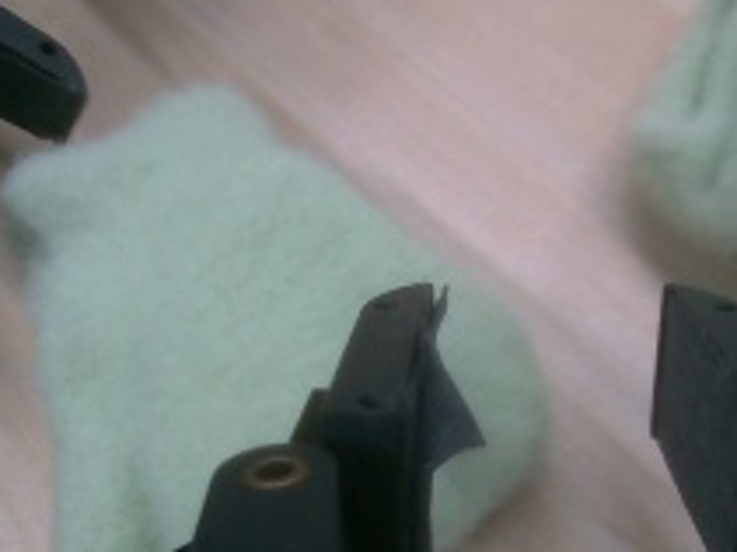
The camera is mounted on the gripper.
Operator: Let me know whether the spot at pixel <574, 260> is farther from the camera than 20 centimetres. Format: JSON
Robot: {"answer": false}
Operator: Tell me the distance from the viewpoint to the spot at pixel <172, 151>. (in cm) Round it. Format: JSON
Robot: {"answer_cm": 15}
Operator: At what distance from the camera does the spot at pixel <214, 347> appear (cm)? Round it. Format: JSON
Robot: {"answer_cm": 12}
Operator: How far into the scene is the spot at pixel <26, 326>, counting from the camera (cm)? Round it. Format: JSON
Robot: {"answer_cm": 17}
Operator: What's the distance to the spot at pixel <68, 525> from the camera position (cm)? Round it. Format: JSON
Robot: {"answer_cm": 11}
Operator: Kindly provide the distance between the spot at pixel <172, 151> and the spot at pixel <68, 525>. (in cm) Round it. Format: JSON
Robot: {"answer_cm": 7}
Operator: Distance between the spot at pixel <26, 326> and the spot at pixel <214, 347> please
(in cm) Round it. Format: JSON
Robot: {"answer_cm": 7}
